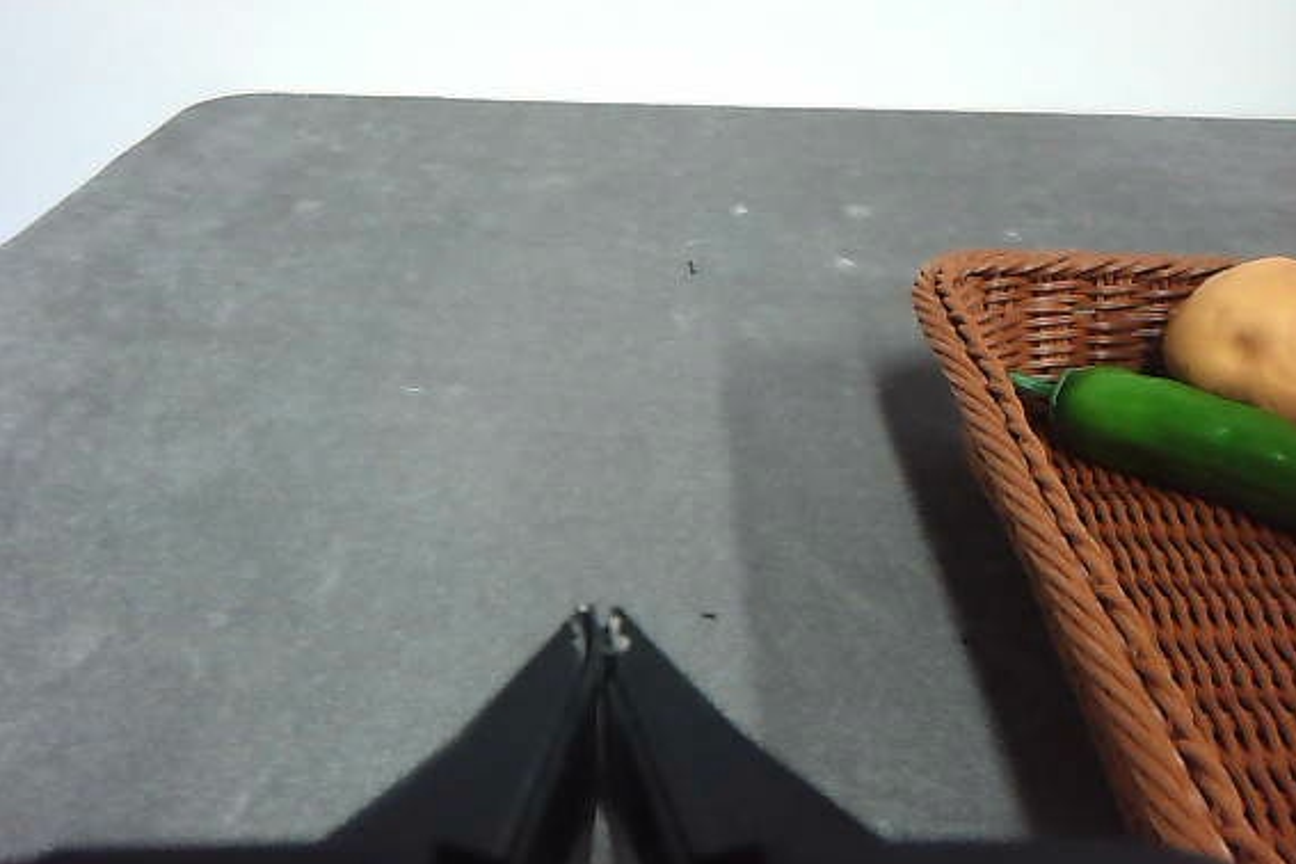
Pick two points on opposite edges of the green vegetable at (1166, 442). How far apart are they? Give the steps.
Actual size ≈ 3.1 cm
Opposite edges: (1154, 480), (1186, 384)
Apparent size = √((1186 − 1154)² + (480 − 384)²) = 101 px
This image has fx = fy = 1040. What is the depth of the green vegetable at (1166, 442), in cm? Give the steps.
Depth = focal length × actual size ÷ apparent size = 1040 × 3.1 ÷ 101 = 31.9 cm
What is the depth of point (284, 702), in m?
0.273
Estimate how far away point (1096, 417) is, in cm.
32.1
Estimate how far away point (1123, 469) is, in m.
0.324
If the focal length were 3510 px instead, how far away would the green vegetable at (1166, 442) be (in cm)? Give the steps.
Depth = focal length × actual size ÷ apparent size = 3510 × 3.1 ÷ 101 = 107.7 cm
